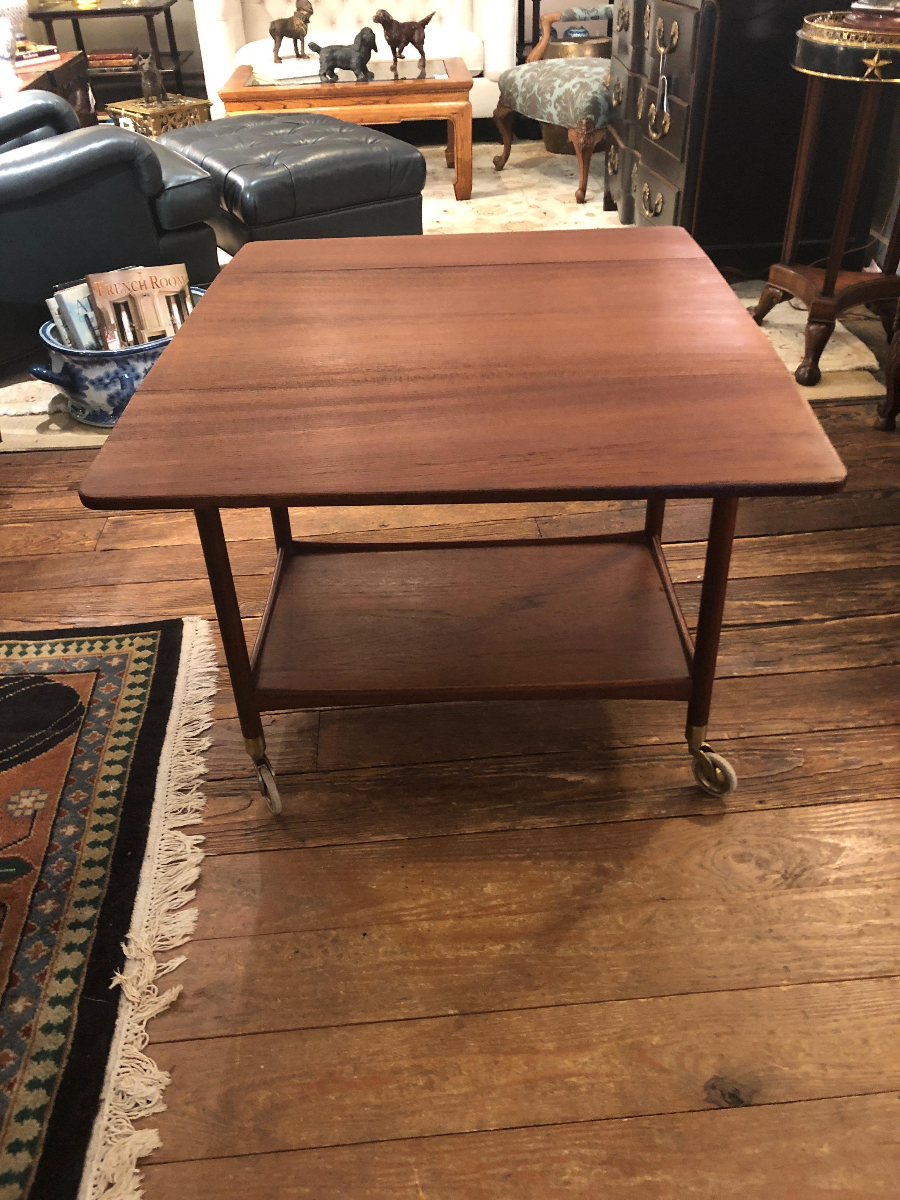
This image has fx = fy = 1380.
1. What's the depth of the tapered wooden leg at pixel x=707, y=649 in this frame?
Roughly 174.0 cm.
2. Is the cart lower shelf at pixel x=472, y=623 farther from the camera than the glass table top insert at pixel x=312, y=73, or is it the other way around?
The glass table top insert.
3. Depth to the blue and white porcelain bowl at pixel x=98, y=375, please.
Roughly 255.5 cm.
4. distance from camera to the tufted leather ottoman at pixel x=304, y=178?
Roughly 295.1 cm.
